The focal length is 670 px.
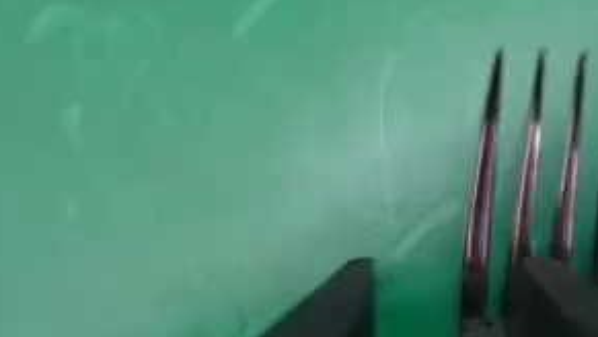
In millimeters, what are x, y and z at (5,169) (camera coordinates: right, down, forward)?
(-53, 0, 130)

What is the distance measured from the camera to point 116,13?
13.1 cm

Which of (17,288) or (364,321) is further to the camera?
(17,288)

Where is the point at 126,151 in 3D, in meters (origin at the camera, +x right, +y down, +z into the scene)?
(-0.031, -0.003, 0.126)

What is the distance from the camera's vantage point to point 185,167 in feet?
0.405

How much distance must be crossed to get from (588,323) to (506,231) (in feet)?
0.116

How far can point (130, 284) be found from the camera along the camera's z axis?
122 mm

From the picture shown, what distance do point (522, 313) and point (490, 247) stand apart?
0.014 meters

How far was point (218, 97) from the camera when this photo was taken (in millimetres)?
124

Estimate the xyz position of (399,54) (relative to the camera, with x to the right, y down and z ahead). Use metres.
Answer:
(0.018, -0.021, 0.119)

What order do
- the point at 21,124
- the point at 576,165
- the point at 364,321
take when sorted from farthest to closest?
1. the point at 21,124
2. the point at 576,165
3. the point at 364,321

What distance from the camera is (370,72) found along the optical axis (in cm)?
12.0

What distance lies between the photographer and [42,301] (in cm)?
12.5

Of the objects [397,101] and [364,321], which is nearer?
[364,321]

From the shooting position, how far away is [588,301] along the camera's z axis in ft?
0.274

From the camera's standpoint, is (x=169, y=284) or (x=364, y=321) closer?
(x=364, y=321)

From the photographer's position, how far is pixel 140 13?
0.130 metres

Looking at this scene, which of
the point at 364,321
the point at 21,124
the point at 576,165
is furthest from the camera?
the point at 21,124

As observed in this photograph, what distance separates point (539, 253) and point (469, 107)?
2.8cm

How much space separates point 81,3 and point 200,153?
0.038m

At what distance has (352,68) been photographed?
4.75 inches

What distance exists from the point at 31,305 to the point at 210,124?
0.045 meters
